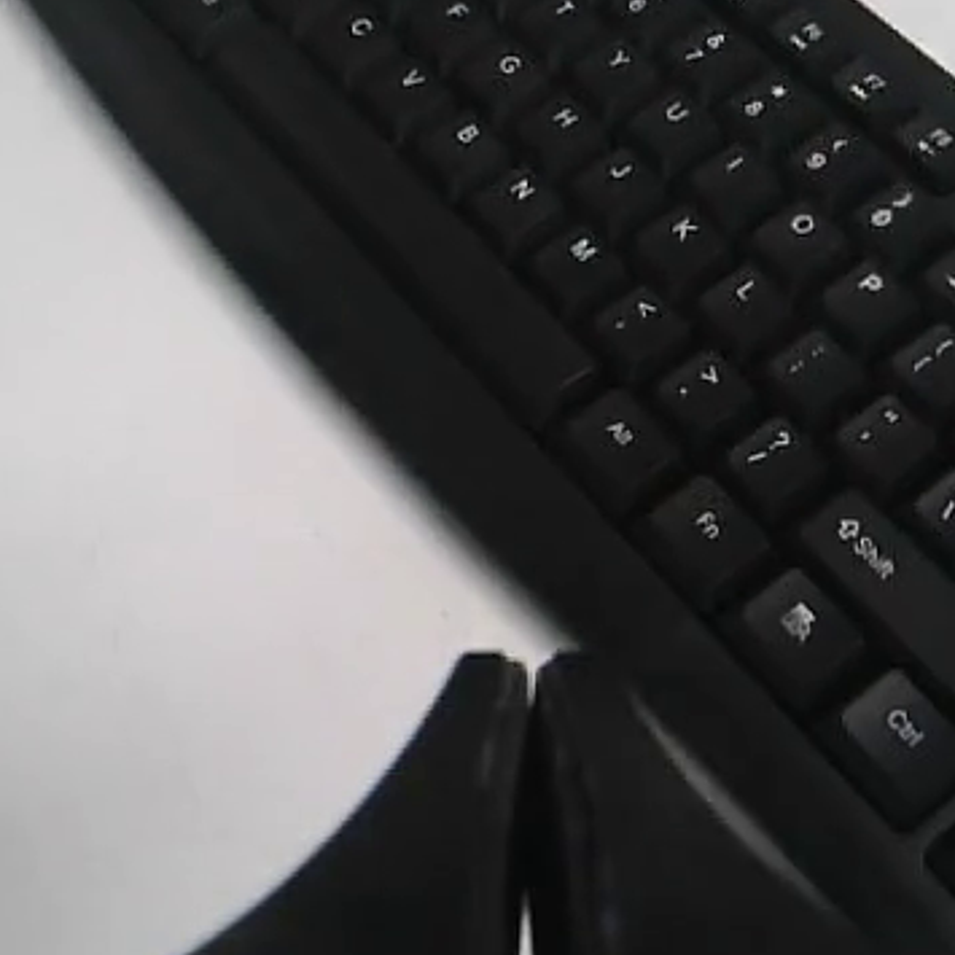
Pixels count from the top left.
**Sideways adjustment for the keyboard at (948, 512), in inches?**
3.1 in to the right.

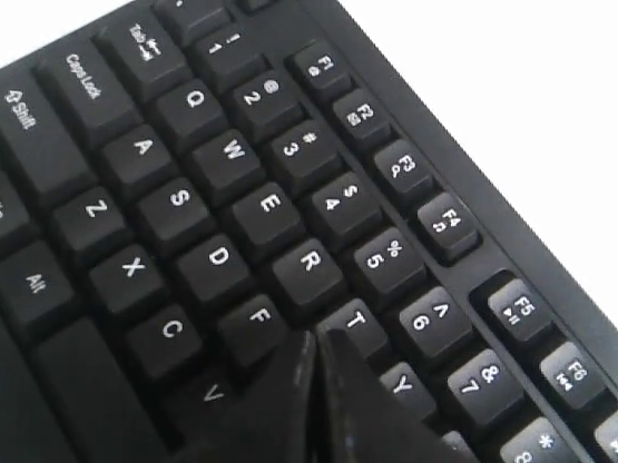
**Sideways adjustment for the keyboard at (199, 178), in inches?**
1.2 in to the left.

